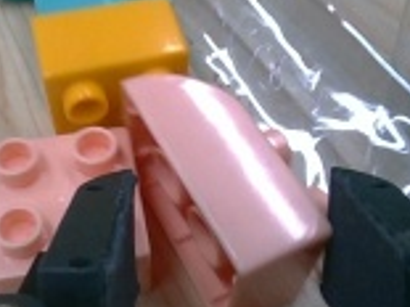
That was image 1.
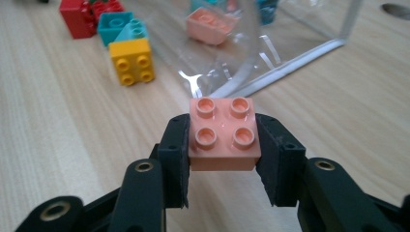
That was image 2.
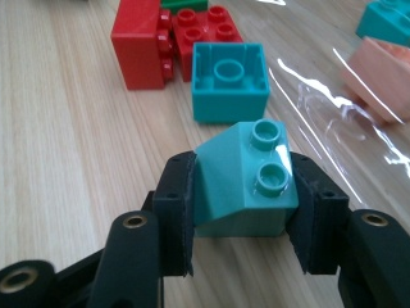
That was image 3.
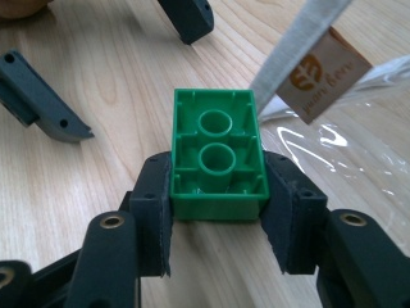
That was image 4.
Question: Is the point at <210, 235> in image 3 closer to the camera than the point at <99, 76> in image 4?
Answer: yes

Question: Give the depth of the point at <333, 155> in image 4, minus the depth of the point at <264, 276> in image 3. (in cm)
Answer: 3.2

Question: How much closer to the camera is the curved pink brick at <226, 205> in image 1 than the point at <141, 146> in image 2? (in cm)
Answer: 6.6

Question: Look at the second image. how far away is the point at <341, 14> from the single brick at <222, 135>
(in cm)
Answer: 30.8

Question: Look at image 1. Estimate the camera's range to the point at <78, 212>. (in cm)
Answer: 8.2

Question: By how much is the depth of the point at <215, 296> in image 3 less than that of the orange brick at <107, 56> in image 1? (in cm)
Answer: 2.7

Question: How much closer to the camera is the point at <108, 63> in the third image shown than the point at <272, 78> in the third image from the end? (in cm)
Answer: 4.2

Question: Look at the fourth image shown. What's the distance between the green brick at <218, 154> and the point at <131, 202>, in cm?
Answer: 3.3

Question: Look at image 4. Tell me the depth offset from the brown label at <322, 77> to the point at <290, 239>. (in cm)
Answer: -2.2

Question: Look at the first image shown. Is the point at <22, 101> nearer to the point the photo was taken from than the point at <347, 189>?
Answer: no

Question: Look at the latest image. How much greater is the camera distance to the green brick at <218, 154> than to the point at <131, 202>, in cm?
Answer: 2.2

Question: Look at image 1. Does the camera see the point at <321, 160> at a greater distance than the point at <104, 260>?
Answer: yes

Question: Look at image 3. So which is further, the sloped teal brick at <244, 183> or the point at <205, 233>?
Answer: point at <205, 233>

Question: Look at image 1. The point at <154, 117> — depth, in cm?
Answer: 9.5

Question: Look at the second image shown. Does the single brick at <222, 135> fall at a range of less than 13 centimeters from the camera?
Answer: yes

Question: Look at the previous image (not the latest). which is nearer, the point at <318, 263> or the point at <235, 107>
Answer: point at <318, 263>

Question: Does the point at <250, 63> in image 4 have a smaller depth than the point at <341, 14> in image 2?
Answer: yes

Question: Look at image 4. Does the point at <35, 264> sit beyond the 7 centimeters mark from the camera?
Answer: yes

